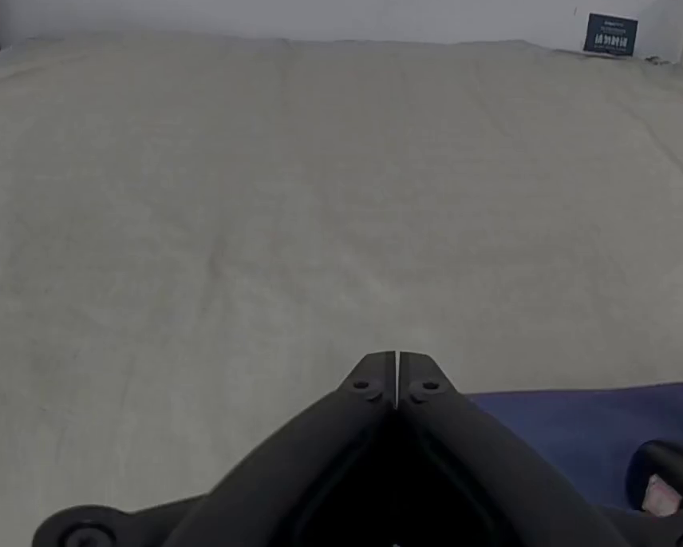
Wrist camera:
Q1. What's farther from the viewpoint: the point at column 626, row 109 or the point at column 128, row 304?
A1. point at column 626, row 109

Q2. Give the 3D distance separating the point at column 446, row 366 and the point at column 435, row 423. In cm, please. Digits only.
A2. 22.5

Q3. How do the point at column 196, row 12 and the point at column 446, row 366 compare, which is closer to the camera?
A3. point at column 446, row 366

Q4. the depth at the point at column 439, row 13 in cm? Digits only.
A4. 100.8

